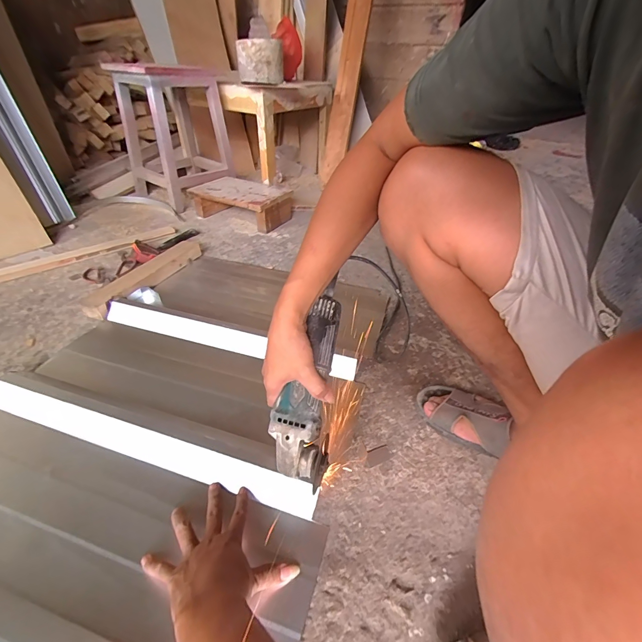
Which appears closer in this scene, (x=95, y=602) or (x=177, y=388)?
(x=95, y=602)

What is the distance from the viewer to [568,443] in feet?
0.267

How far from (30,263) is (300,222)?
85.9 centimetres

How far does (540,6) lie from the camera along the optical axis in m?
0.206

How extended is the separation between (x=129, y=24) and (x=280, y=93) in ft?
4.126

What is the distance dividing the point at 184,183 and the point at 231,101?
37.5cm

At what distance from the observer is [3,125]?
114.7 cm

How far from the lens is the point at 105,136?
68.68 inches

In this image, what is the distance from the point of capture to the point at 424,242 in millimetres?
362

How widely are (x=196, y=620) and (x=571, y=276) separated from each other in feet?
1.439

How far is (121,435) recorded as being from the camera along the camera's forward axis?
1.698 ft

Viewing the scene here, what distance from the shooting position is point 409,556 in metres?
0.423

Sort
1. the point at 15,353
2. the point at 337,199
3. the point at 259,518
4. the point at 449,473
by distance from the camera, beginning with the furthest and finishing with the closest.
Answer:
the point at 15,353, the point at 449,473, the point at 259,518, the point at 337,199

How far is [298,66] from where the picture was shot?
1497mm

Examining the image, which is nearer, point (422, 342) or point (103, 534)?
point (103, 534)

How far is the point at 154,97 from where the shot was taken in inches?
46.44

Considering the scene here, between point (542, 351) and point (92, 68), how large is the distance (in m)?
2.364

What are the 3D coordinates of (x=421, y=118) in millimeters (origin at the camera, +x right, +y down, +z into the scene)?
(97, -194, 321)

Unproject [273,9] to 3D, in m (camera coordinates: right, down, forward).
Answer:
(-0.242, -1.589, 1.708)

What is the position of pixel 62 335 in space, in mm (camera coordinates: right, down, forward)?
(-564, 31, 731)

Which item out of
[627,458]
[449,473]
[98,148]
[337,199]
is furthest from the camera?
[98,148]

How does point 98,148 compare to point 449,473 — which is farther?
point 98,148

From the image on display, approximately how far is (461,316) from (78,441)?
1.913 feet
